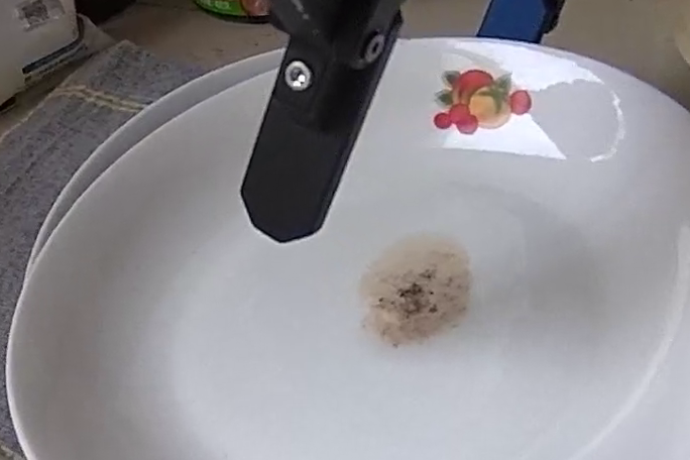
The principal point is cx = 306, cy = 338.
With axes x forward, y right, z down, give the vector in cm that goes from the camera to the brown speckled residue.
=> (17.7, 3.0, -0.6)
